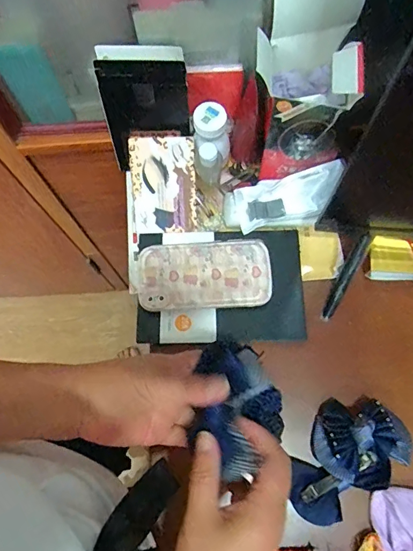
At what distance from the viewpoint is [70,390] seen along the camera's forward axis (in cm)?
33.0

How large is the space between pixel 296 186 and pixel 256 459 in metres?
0.344

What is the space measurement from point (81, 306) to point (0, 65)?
0.934 metres

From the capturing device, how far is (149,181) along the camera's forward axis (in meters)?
0.549

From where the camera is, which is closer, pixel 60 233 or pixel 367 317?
pixel 367 317

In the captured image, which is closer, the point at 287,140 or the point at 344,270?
the point at 287,140

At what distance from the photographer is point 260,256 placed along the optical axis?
1.754 feet

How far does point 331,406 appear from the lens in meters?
0.507

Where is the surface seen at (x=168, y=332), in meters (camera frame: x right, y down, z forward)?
(-0.047, 0.070, 0.528)

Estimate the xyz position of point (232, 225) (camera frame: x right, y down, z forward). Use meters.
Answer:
(0.034, -0.066, 0.568)

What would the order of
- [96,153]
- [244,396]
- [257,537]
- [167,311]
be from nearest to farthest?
[257,537] → [244,396] → [167,311] → [96,153]

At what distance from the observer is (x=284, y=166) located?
0.551 metres

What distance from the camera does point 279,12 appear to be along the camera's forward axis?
0.416 metres

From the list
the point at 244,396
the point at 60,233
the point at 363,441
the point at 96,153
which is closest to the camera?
the point at 244,396

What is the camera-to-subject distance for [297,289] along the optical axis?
1.831 ft

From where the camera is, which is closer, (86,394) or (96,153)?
(86,394)

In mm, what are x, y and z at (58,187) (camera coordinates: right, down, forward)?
(-249, -149, 724)

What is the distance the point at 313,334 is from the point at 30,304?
1071 mm

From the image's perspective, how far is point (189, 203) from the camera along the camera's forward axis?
556mm

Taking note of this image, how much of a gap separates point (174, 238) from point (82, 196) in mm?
284

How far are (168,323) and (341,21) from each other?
375 millimetres

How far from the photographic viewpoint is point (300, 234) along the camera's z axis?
57.2cm

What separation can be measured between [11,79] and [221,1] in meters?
0.272
